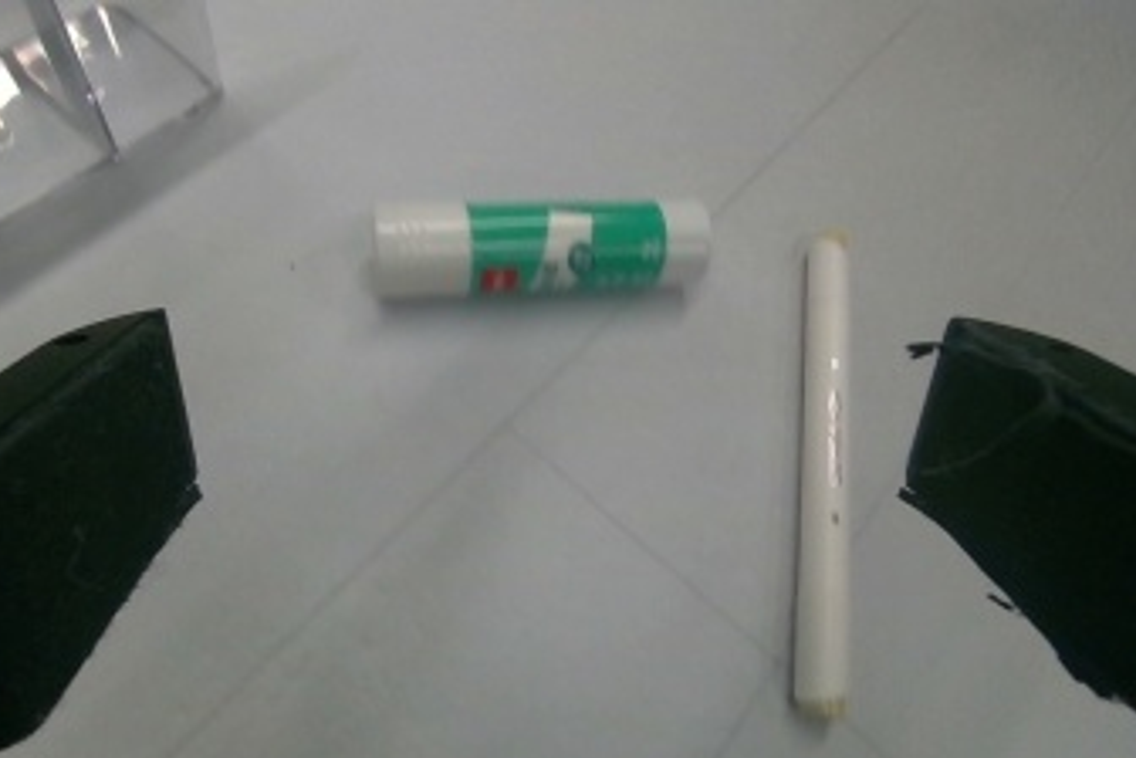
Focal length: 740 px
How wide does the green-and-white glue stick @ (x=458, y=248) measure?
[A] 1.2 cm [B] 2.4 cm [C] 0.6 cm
[B]
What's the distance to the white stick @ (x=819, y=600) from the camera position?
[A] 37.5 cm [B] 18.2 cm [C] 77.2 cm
[B]
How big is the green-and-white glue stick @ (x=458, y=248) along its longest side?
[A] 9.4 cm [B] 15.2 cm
[A]
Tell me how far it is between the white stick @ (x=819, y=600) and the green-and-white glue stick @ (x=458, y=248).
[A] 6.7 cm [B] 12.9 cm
[B]
